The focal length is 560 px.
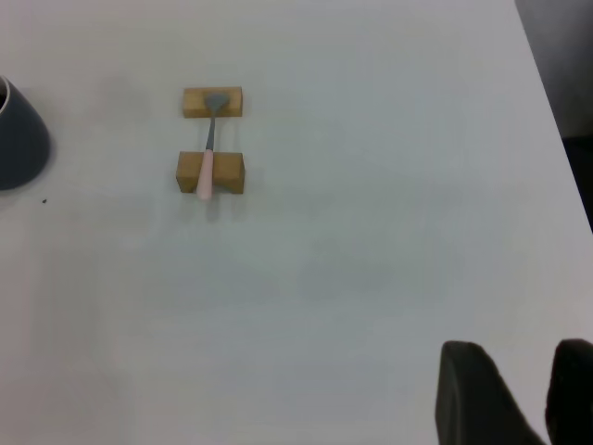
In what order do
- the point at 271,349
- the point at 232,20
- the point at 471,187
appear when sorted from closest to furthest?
1. the point at 271,349
2. the point at 471,187
3. the point at 232,20

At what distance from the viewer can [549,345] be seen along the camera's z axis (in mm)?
467

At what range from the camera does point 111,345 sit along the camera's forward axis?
1.548ft

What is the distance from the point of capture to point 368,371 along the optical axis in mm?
458

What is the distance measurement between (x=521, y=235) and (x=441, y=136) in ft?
0.42

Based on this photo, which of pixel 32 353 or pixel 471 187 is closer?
pixel 32 353

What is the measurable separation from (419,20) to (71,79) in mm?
395

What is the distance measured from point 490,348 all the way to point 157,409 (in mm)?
273

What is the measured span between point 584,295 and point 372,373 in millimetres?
197

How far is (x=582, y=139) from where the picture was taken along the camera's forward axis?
831mm

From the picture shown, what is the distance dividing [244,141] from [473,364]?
1.591ft

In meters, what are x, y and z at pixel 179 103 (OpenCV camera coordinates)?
(-0.119, -0.131, 0.599)

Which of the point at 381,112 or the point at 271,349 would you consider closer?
the point at 271,349

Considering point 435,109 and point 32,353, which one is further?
point 435,109

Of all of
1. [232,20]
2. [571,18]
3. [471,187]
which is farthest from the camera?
[571,18]

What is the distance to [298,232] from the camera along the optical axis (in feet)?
1.71

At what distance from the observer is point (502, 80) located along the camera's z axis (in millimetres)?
608

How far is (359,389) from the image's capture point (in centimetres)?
45.1

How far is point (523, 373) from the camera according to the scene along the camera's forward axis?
1.498 ft

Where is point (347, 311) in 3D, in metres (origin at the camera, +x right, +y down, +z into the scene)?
(0.048, 0.073, 0.483)

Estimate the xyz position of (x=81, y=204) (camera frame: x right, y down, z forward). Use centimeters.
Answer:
(-20.1, -2.2, 53.9)

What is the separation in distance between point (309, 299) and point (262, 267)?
0.05m

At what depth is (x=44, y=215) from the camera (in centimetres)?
53.4
